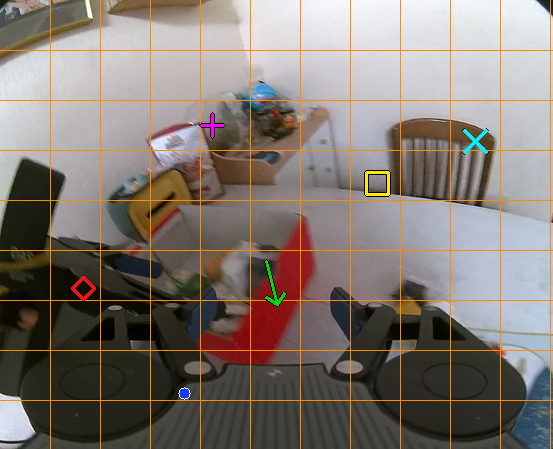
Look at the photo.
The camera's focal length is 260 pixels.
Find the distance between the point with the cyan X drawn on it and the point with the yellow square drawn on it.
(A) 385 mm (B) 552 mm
B
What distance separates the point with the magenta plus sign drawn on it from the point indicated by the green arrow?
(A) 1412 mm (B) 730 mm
B
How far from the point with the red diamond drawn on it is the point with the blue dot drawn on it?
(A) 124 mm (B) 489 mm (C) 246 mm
A
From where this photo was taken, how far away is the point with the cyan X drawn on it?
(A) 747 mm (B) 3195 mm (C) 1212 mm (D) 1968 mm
A
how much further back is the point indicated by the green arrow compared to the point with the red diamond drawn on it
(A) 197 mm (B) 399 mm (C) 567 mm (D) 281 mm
A
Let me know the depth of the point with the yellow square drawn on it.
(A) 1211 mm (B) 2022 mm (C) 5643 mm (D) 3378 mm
A
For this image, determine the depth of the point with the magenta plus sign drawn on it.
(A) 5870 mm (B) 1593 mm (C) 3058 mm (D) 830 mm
D
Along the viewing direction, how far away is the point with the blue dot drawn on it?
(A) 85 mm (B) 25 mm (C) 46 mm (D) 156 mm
C
